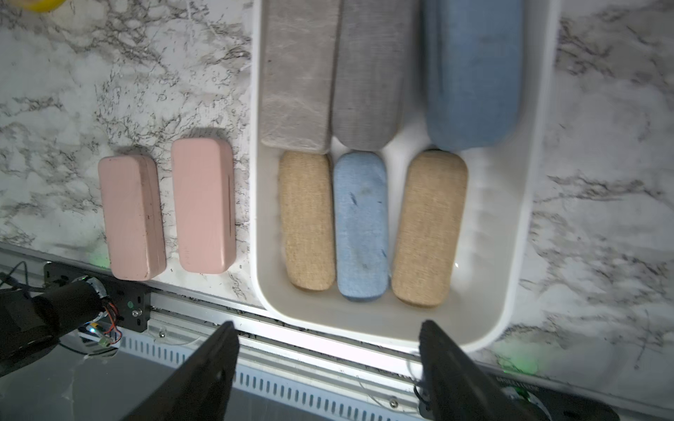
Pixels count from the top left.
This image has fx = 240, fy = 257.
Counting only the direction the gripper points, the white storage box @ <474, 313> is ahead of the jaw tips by 109 mm.
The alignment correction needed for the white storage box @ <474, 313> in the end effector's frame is 146 mm to the right and 112 mm down.
